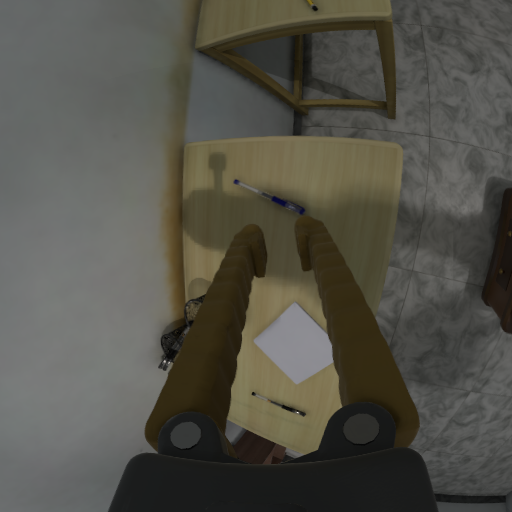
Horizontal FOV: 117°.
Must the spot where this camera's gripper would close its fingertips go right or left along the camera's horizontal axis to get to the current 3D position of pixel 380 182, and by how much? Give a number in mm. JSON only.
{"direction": "right", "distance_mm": 169}

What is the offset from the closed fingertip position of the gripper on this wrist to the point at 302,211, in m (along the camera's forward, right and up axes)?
(0.179, 0.055, 0.062)

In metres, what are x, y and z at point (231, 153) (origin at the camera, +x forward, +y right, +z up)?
(0.463, -0.048, 0.201)

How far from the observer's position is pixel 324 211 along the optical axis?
40.2cm

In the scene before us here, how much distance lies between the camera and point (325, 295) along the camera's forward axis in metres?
0.118

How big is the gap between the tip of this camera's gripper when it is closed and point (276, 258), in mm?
237

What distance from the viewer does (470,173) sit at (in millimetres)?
748

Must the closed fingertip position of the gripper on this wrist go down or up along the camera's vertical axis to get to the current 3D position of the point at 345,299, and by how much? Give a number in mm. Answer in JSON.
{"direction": "down", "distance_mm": 32}

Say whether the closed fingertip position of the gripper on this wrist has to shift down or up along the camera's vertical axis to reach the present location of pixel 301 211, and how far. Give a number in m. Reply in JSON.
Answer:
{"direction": "up", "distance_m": 0.062}

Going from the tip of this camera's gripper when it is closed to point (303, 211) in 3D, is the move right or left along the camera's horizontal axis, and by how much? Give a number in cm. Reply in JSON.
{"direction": "right", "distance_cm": 5.6}

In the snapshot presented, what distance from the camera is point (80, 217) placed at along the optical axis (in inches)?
14.15

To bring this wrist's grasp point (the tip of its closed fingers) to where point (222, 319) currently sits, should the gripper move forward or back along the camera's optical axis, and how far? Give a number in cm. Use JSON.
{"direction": "back", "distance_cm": 11.9}

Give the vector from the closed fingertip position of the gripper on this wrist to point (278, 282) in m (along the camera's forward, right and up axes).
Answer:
(0.246, 0.020, -0.063)

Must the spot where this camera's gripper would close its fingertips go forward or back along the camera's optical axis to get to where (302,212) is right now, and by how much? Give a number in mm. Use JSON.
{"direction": "forward", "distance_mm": 178}

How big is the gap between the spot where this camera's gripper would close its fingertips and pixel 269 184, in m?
0.238

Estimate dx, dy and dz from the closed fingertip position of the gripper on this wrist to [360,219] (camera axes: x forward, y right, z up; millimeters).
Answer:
(142, 144, 46)

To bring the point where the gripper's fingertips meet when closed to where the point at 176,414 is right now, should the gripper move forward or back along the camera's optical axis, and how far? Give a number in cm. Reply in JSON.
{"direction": "back", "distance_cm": 16.7}
